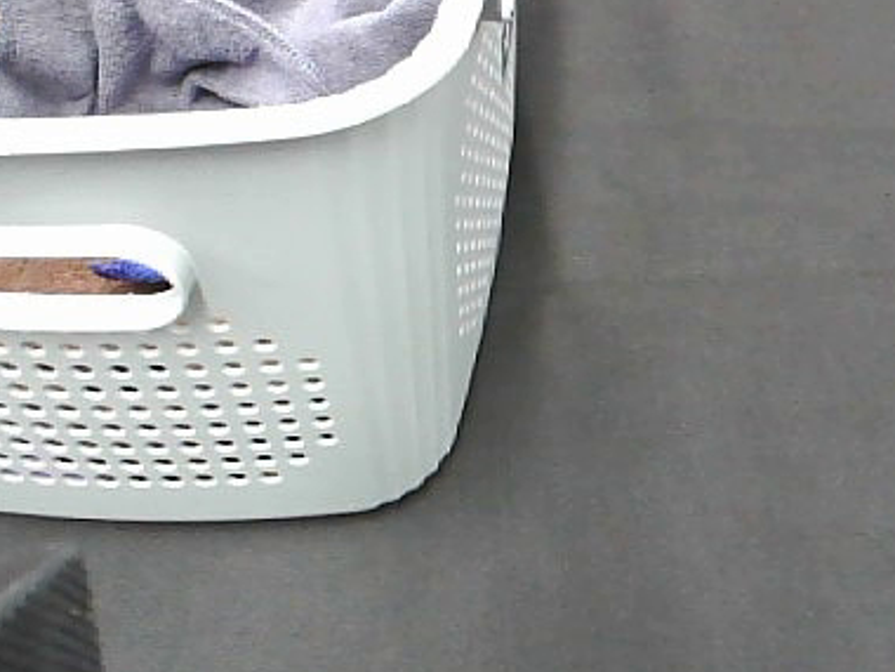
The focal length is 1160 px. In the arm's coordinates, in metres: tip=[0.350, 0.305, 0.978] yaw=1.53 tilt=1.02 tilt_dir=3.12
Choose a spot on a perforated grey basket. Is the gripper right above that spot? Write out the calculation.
Perforated grey basket: pixel (224, 364)
Where the gripper would land: below the picture
Offset right in the picture: about -0.091 m
Offset up in the picture: about 0.138 m
Picture right, in the arm's axes = (cos(yaw), sin(yaw)) = (cos(1.53), sin(1.53)) = (0.041, 0.999)
Picture up, in the arm's axes = (-sin(yaw), cos(yaw)) = (-0.999, 0.041)
Move = offset right * picture right + offset up * picture up = -0.091 * (0.041, 0.999) + 0.138 * (-0.999, 0.041) = (-0.142, -0.085) m
Target = tip + move = (0.350, 0.305) + (-0.142, -0.085) = (0.208, 0.220) m
Distance to move = sqrt((-0.142)^2 + (-0.085)^2) = 0.165 m
Lined up (within 0.02 m)? 0.165 >= 0.02, so no
